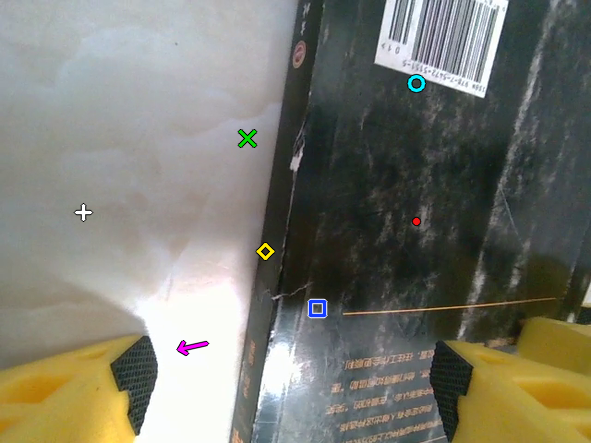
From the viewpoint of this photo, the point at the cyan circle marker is 9.2 centimetres away.
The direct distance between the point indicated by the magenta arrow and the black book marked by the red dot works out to 7.4 centimetres.
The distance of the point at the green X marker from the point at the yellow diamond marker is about 2.9 centimetres.
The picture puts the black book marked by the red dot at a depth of 10.2 centimetres.
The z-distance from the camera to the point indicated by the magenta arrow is 9.7 centimetres.
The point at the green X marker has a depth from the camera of 9.0 centimetres.
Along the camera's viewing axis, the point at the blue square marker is 9.5 centimetres out.
